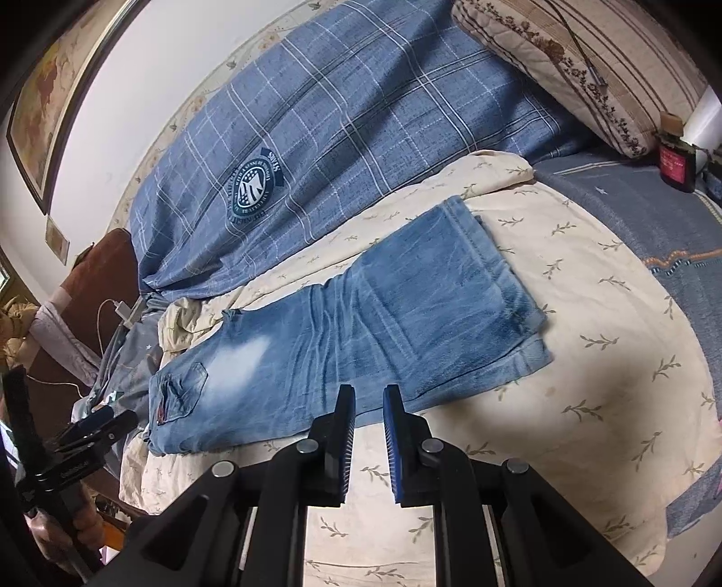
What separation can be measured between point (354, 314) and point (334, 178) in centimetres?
30.4

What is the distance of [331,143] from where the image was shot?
0.379 meters

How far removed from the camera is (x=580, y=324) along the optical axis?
0.143m

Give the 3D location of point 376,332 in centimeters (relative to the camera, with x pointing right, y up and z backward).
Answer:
(0.8, -1.1, -22.3)

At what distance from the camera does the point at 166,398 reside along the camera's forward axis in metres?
0.345

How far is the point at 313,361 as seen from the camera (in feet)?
0.797

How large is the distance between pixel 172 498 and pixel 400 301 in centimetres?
40.1

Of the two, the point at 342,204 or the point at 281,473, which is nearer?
the point at 281,473

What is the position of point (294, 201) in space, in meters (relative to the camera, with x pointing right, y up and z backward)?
(-0.126, 0.206, -0.448)

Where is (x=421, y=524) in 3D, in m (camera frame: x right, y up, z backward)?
(0.032, -0.120, -0.128)

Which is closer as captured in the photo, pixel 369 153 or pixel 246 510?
pixel 246 510

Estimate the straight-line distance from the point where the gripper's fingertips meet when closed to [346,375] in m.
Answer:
0.082

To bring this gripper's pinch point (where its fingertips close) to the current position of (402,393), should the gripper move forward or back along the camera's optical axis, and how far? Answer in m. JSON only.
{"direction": "forward", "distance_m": 0.052}

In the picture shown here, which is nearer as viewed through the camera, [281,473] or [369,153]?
[281,473]

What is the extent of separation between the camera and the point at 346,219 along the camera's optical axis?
43.6 cm

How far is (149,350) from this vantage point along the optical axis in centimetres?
54.9

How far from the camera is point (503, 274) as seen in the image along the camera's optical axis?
167mm

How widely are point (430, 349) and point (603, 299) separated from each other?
134 millimetres

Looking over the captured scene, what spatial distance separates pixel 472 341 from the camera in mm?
165

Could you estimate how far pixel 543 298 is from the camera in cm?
17.1

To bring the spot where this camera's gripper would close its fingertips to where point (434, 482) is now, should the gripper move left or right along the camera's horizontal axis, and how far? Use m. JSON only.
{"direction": "right", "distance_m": 0.018}

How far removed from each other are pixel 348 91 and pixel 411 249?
13.88 inches

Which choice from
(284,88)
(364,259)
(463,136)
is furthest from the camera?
(284,88)

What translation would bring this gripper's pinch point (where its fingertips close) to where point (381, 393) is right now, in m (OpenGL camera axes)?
(0.009, -0.015, -0.059)

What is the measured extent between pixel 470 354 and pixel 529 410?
0.052 m

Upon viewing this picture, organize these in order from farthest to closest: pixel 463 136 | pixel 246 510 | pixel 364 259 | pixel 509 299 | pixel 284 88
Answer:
pixel 284 88, pixel 463 136, pixel 364 259, pixel 509 299, pixel 246 510

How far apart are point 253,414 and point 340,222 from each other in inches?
12.76
